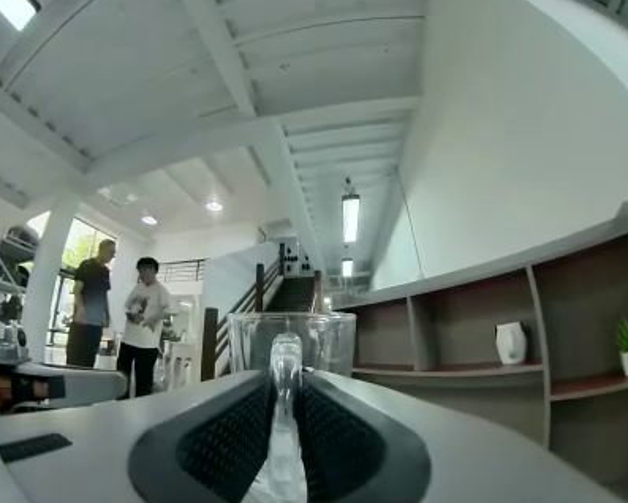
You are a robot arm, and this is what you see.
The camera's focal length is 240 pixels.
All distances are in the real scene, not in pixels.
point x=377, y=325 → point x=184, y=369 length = 3.5 m
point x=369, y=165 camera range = 2.5 m
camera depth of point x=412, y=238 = 2.3 m
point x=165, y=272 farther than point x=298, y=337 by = 4.8 m
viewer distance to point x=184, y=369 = 3.1 m
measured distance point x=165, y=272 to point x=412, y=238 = 5.1 m
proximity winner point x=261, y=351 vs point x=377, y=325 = point x=261, y=351
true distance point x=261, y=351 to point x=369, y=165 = 2.7 m
